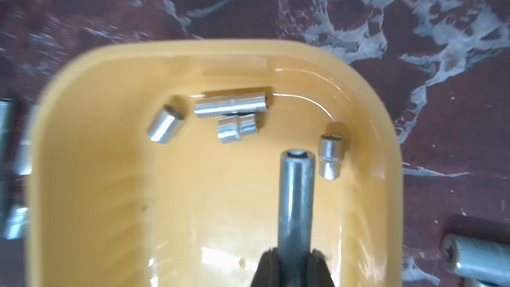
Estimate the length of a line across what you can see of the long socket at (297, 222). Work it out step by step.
Actual size ≈ 1.1 cm
Opposite edges: (278, 221), (311, 223)
Size in pixels = √((311 − 278)² + (223 − 221)²) = 33 px
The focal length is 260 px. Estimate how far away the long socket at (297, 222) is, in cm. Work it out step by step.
Distance = focal length × actual size ÷ size in pixels = 260 × 1.1 ÷ 33 = 8.7 cm
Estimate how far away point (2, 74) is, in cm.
19.5
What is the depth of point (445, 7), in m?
0.155
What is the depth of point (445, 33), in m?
0.155
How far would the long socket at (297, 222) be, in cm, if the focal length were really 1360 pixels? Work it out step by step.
Distance = focal length × actual size ÷ size in pixels = 1360 × 1.1 ÷ 33 = 45.3 cm
